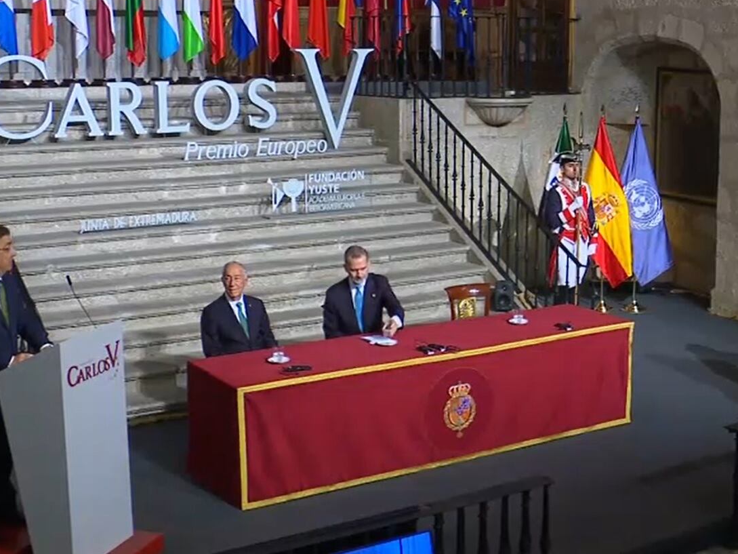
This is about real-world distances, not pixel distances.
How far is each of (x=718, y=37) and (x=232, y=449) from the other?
6925mm

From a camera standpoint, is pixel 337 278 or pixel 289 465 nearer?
pixel 289 465

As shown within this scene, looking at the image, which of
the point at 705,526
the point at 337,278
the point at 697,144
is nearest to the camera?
the point at 705,526

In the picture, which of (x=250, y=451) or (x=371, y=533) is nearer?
(x=371, y=533)

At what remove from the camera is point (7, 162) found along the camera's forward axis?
1056 centimetres

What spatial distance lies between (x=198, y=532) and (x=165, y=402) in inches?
86.7

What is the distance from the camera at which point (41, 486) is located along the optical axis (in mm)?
5481

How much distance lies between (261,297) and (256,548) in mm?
5219

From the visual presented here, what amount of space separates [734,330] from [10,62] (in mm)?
6683

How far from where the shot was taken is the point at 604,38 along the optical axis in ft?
42.4

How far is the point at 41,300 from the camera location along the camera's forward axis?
9137 millimetres

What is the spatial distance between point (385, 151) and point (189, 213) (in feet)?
7.85

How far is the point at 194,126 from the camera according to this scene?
1167 cm

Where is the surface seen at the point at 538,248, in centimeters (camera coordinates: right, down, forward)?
(161, -27, 1209)

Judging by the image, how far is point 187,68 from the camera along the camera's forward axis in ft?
43.6

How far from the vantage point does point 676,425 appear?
8.33 m

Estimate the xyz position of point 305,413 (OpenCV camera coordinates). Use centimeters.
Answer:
(-34, 74, 689)

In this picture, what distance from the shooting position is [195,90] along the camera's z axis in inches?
457

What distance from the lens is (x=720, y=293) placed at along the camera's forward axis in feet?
39.2

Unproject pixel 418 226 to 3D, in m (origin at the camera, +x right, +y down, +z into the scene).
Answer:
(0.44, -0.44, 11.31)

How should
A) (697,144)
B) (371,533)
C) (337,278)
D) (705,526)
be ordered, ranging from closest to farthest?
(371,533), (705,526), (337,278), (697,144)

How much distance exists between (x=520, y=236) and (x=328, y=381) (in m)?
6.17

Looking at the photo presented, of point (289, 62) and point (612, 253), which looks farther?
point (289, 62)
